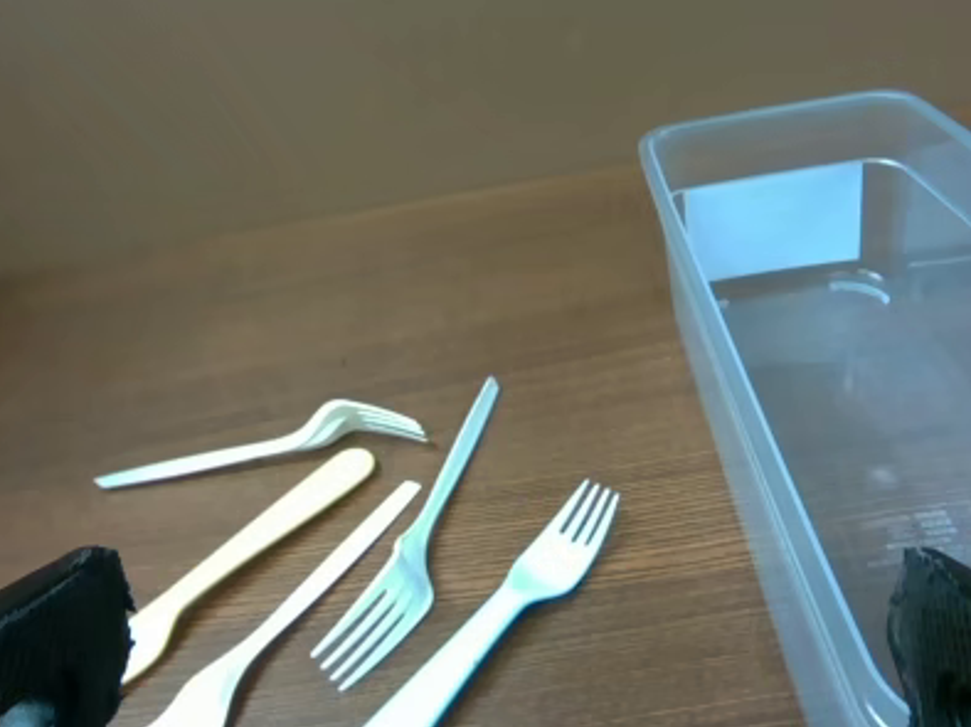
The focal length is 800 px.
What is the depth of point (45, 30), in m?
0.548
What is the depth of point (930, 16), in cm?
55.5
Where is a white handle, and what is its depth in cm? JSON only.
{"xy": [346, 471], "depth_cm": 36.7}
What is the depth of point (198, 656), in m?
0.299
